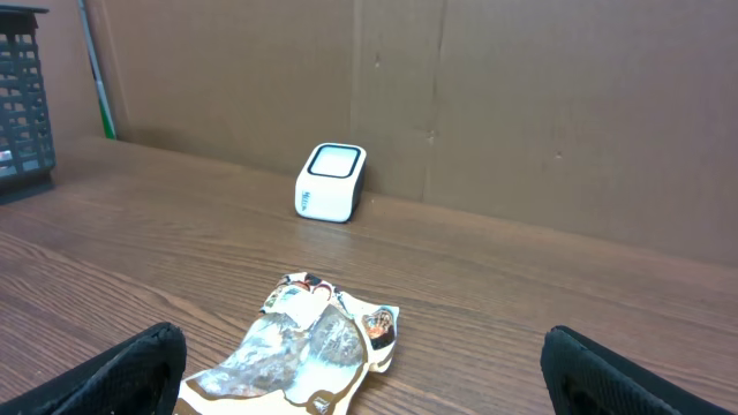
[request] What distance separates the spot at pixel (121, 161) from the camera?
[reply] 78.0 cm
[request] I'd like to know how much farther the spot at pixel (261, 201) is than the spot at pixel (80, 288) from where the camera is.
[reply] 22.8 cm
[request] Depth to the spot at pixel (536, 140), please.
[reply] 54.6 cm
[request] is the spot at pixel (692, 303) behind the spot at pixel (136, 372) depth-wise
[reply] yes
